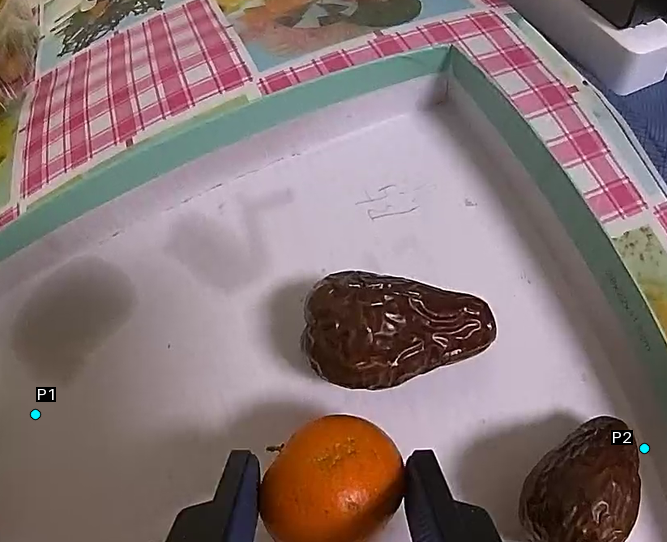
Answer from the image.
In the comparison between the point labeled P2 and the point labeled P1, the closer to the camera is the point labeled P2.
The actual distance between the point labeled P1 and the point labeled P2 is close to 8.4 inches.
